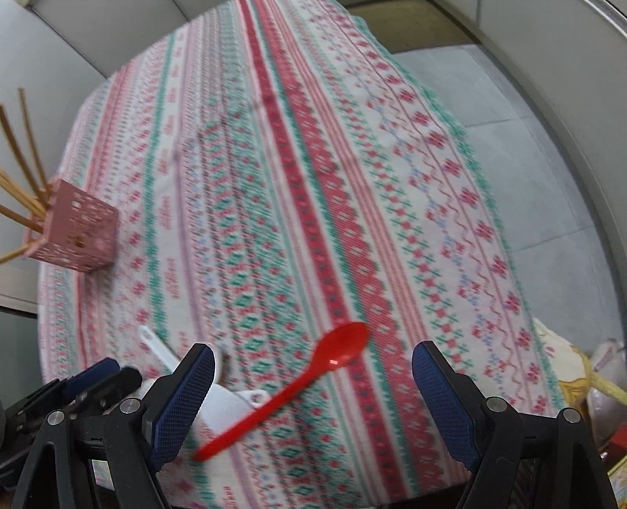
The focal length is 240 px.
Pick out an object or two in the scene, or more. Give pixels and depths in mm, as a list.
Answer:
- red spoon (298, 388): 185 mm

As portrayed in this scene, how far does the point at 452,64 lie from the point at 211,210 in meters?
0.73

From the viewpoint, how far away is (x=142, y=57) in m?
0.39

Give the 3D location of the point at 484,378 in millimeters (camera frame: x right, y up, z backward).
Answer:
(124, -86, -153)

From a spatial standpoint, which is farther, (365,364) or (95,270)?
(95,270)

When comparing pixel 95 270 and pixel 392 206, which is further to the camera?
pixel 95 270

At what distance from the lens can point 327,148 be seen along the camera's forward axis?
0.741 ft

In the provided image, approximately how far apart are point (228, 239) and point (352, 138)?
14.0 cm

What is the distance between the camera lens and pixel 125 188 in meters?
0.27

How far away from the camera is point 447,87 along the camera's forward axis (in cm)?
50.7

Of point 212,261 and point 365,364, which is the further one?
point 212,261

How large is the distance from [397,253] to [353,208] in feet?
0.16

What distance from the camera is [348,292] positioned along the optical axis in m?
0.20

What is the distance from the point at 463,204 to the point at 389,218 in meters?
0.06

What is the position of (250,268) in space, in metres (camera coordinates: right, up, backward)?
(-0.049, -0.008, -0.220)

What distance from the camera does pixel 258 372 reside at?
19.8 cm

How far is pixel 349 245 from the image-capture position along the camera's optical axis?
20.7cm

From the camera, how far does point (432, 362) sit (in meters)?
0.10
